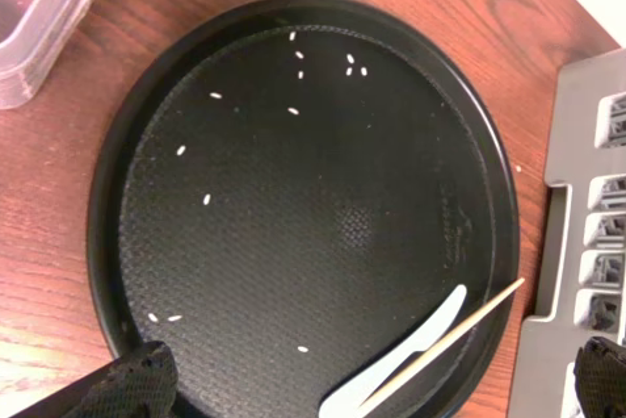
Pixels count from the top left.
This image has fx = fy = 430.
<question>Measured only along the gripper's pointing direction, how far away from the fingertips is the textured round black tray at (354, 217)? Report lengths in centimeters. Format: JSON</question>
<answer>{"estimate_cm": 23.6}</answer>
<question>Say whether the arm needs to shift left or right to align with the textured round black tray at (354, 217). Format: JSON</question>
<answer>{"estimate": "left"}</answer>
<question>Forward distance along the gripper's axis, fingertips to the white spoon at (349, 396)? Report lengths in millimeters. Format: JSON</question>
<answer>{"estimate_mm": 159}</answer>
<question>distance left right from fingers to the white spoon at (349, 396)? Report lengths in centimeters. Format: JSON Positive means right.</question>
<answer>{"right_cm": -2.1}</answer>
